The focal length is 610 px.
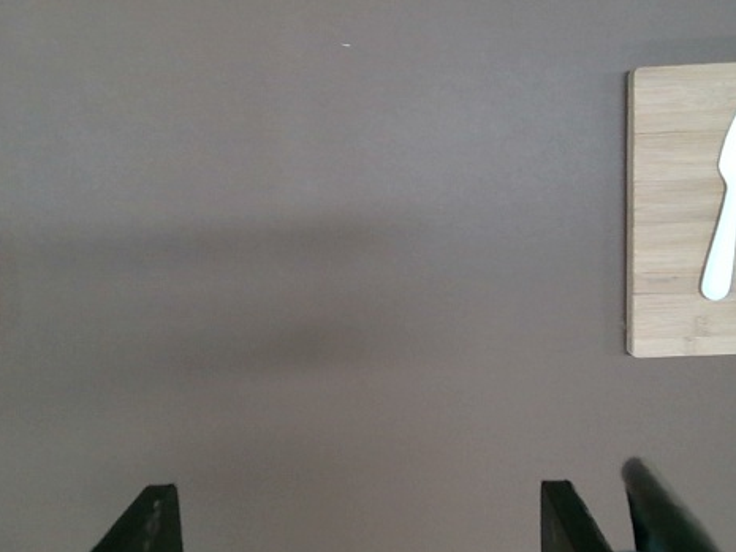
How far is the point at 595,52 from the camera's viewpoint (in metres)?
0.483

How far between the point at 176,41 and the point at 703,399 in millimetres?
541

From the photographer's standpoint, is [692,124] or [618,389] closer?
[692,124]

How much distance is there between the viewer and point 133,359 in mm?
552

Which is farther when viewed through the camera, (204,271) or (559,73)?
(204,271)

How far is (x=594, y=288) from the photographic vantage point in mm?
512

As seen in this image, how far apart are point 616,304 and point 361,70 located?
29.1 cm

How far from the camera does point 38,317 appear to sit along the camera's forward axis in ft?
1.810

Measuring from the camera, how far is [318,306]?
532mm

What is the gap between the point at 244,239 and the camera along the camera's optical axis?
1.731ft

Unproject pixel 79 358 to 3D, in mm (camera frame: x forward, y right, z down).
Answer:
(555, -255, 73)

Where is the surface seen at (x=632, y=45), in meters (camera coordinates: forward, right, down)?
(0.479, 0.214, -0.187)

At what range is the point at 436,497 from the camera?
55.1cm

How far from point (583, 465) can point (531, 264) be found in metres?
0.188

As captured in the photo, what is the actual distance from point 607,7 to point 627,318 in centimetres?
25.7

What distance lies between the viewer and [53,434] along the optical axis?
0.569m

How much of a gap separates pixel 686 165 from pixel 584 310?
14.5 centimetres

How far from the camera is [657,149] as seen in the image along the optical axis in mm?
484

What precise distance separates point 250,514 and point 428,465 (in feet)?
0.554

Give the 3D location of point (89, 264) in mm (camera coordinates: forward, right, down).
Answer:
(541, -241, -10)
